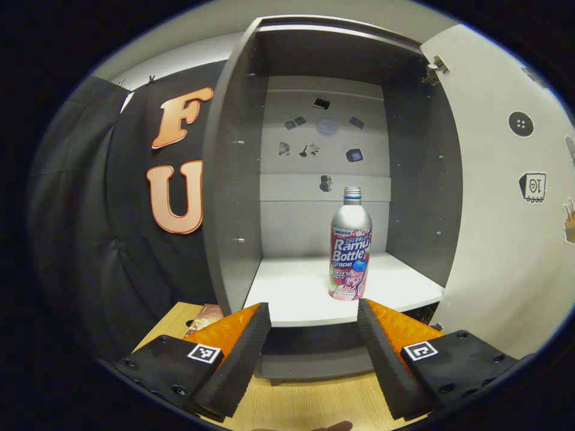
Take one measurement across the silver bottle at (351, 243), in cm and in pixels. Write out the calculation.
True size ≈ 5.9 cm
Opposite edges: (330, 242), (371, 244)
Apparent size = √((371 − 330)² + (244 − 242)²) = 41 px
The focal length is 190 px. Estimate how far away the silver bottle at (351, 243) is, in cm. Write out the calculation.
Depth = focal length × true size / apparent size = 190 × 5.9 / 41 = 27.3 cm
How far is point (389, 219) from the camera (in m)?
0.51
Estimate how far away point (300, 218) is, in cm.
49.8
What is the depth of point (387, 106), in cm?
45.5
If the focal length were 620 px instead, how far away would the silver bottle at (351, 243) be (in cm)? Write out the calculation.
Depth = focal length × true size / apparent size = 620 × 5.9 / 41 = 89.2 cm
